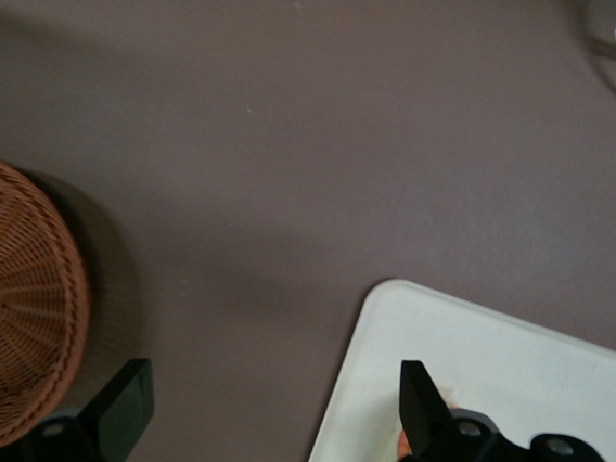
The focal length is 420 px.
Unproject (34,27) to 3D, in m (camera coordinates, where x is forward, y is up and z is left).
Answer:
(0.431, 0.209, 0.281)

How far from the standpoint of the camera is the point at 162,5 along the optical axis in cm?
42.1

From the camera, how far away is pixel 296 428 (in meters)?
0.424

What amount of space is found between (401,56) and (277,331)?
0.971ft

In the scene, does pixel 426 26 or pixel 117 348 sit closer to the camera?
pixel 426 26

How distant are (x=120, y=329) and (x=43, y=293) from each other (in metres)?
0.082

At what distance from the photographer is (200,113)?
1.381 ft

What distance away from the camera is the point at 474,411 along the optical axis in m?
0.407

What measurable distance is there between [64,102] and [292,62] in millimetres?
237

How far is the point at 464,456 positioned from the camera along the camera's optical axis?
0.305 ft

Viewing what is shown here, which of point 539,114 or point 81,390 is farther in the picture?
point 81,390

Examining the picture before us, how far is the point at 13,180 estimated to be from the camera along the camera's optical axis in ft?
1.237

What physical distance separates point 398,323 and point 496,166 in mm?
178

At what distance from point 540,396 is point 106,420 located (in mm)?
416

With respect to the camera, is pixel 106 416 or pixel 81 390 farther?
pixel 81 390

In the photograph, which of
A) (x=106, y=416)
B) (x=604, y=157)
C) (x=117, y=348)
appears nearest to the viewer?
(x=106, y=416)

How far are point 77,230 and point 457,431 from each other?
43.3 cm

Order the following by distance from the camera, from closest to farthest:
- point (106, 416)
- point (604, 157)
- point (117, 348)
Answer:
point (106, 416), point (604, 157), point (117, 348)

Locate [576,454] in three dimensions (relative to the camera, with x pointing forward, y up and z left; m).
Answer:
(0.091, -0.049, -0.059)

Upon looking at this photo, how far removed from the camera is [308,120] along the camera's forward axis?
41.3 cm

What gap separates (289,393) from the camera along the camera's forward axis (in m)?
0.423

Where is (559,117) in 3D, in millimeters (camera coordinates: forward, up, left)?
(396, 108, -239)

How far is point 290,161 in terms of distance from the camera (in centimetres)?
41.6
